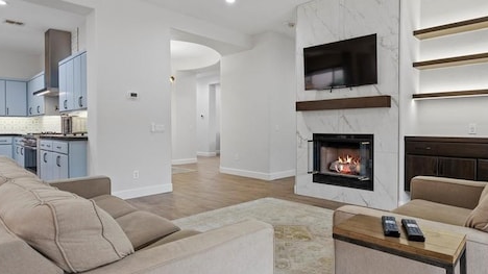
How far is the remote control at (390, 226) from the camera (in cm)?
130.4
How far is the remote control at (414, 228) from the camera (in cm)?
126.1
